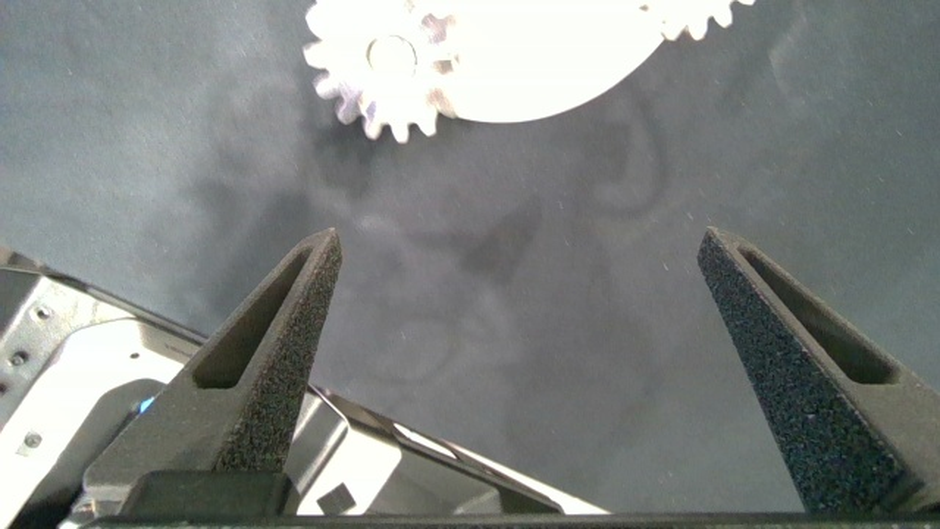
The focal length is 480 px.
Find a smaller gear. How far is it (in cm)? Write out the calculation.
Position in the image: (384, 53)
Edge pixels: (326, 71), (450, 71)
Size in pixels = 450 − 326 = 124 px
Actual size ≈ 4.4 cm
Depth = focal length × actual size / size in pixels = 480 × 4.4 / 124 = 17.0 cm
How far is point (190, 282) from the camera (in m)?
0.24
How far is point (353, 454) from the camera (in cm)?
39.3
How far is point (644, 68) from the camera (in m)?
0.18
